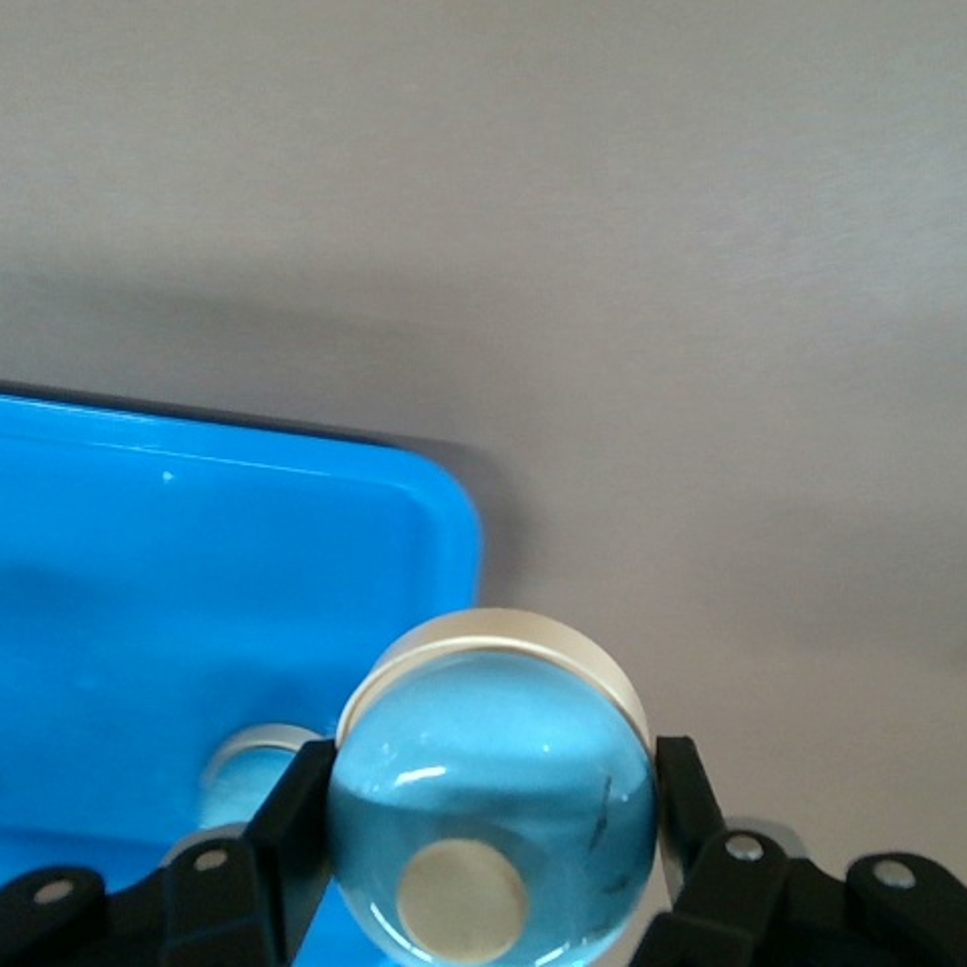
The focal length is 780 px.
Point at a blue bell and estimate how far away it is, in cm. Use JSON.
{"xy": [494, 816], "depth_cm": 11.7}
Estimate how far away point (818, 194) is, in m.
0.291
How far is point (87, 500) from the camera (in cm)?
31.8
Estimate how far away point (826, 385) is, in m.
0.312
